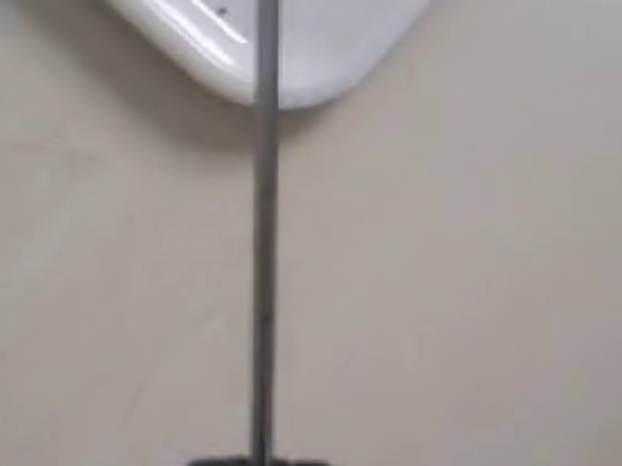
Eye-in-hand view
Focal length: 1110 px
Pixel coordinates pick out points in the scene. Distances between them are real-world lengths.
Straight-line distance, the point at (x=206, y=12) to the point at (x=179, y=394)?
Looks like 10cm.
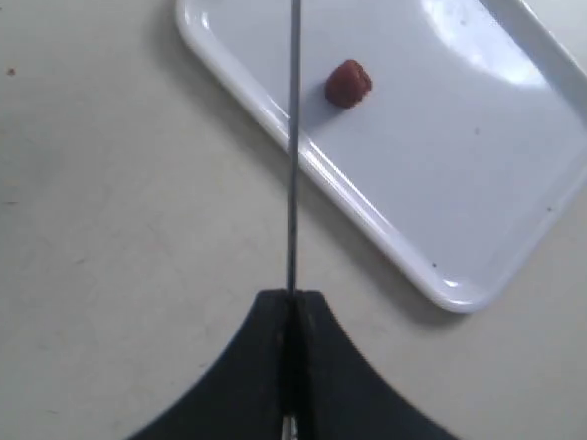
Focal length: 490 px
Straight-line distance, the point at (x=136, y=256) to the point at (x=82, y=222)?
Looks like 3cm.
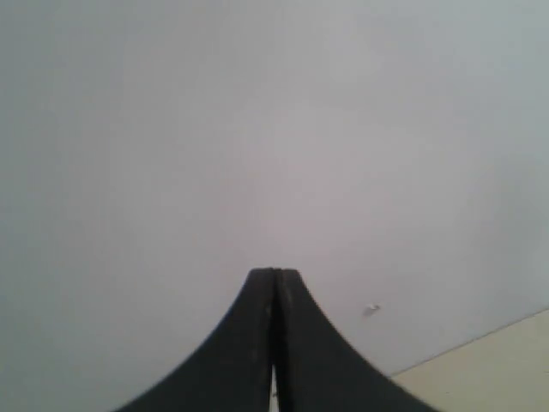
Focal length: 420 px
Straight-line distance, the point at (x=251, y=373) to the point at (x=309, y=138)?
Looks like 46cm.
